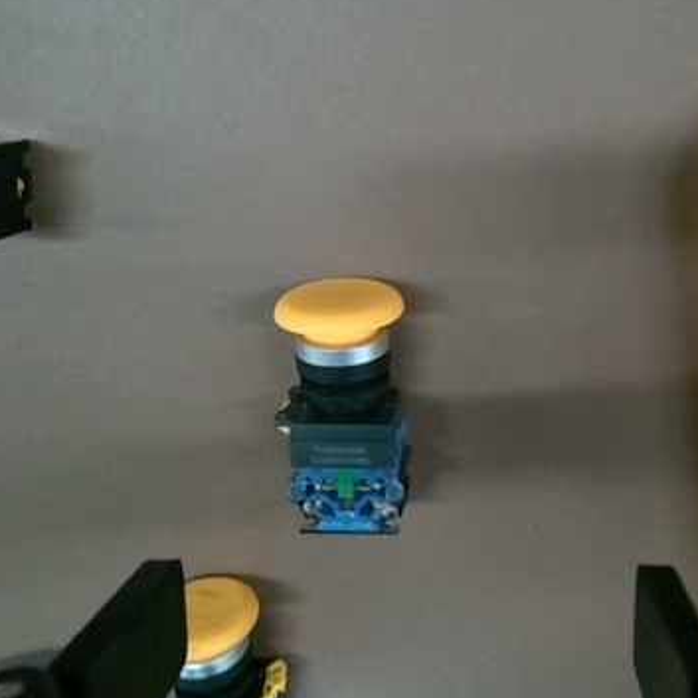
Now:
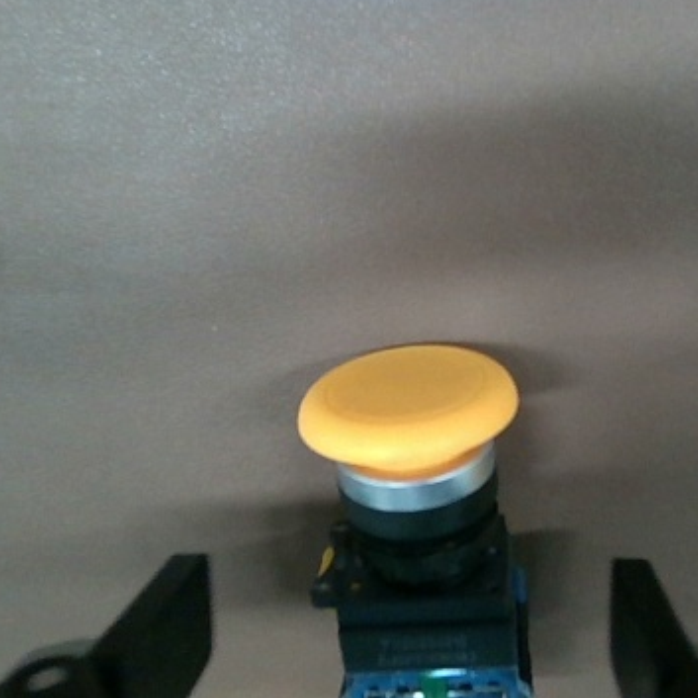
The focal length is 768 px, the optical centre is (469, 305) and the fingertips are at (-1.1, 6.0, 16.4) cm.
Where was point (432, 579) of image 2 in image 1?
[346, 412]
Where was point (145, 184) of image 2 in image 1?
[190, 167]
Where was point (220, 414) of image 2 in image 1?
[225, 314]
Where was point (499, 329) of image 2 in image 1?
[401, 270]
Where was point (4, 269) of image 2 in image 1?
[97, 213]
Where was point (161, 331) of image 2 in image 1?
[192, 259]
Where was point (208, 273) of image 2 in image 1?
[225, 225]
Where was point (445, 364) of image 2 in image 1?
[364, 286]
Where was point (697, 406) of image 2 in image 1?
[520, 330]
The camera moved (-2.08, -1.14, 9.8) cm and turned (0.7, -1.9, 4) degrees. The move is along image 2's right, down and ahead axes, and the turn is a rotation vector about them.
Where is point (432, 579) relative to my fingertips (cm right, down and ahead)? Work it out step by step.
In image 1: (346, 412)
Lens distortion: small
With the camera's turn undone = (346, 412) rotated by (-0.7, 1.9, -4) degrees = (380, 428)
Shift in y = 428 - 579 = -151 px
Pixels from centre = 428 - 305 = 123 px
Depth = (focal length * move down - pixels from centre * move ahead) / shift = (768 * (-1.14) - 123 * 9.8) / (-151) = (-875.52 - 1205.4) / (-151) = -2080.92 / (-151) = 13.8 cm
Right of the camera = (x - centre x) * depth / focal length = (432 - 469) * 13.8 / 768 = -0.7 cm
Down from the camera = (y - centre y) * depth / focal length = (579 - 305) * 13.8 / 768 = 4.9 cm
From the fingertips = (right, down, depth) - fingertips = (-0.7, 4.9, 13.8) - (-1.1, 6.0, 16.4) = (0.4, -1.1, -2.6) cm
Would closing now pinch that exact spot? maybe
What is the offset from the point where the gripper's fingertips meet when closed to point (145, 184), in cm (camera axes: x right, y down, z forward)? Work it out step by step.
In image 1: (190, 167)
Lens distortion: small
With the camera's turn undone = (190, 167) rotated by (-0.7, 1.9, -4) degrees = (211, 197)
Shift in x = 211 - 145 = 66 px
Pixels from centre = 211 - 469 = -258 px
Depth = (focal length * move right - pixels from centre * move ahead) / shift = (768 * (-2.08) - (-258) * 9.8) / 66 = (-1597.44 - (-2528.4)) / 66 = 930.96 / 66 = 14.1 cm
Right of the camera = (x - centre x) * depth / focal length = (145 - 469) * 14.1 / 768 = -5.9 cm
Down from the camera = (y - centre y) * depth / focal length = (184 - 305) * 14.1 / 768 = -2.2 cm
From the fingertips = (right, down, depth) - fingertips = (-5.9, -2.2, 14.1) - (-1.1, 6.0, 16.4) = (-4.8, -8.2, -2.3) cm
Would closing now pinch that exact spot? no
